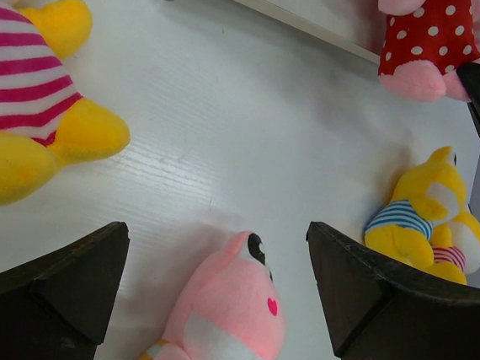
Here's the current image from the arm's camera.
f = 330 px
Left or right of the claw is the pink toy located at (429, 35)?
right
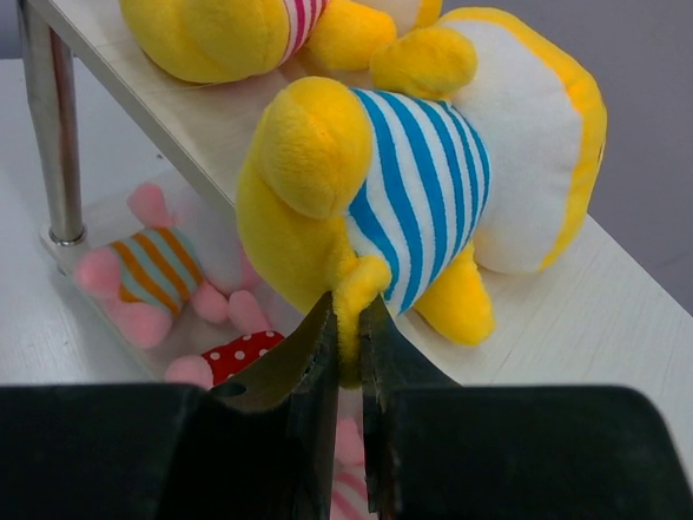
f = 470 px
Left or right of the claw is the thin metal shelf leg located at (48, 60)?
left
